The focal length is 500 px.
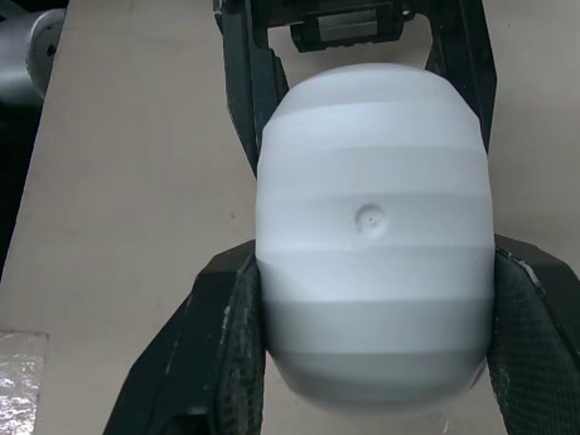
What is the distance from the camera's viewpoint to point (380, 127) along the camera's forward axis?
8.2 cm

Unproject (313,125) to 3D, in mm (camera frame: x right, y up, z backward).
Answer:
(4, 16, -87)

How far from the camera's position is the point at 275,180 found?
90 mm

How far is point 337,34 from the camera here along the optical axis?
15.3 centimetres

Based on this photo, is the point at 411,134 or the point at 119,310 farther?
the point at 119,310

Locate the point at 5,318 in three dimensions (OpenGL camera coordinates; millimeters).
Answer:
(-109, -39, -200)

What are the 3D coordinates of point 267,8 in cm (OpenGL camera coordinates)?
(-0.6, 5.8, -13.8)

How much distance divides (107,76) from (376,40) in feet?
0.399

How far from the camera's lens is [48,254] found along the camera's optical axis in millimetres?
204

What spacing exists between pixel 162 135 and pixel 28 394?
0.109 meters

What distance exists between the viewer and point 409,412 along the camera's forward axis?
0.271 ft

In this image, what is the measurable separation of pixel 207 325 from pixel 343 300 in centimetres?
2.2

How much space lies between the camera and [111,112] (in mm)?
214

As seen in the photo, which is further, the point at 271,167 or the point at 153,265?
the point at 153,265

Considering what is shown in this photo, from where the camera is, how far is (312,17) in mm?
145

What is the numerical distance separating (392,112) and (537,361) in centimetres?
4.5

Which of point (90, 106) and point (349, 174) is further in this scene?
point (90, 106)

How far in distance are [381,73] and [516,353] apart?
0.053m

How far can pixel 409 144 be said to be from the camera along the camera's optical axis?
0.265 ft

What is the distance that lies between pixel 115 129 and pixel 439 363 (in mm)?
175

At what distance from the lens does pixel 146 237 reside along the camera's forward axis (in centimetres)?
19.9
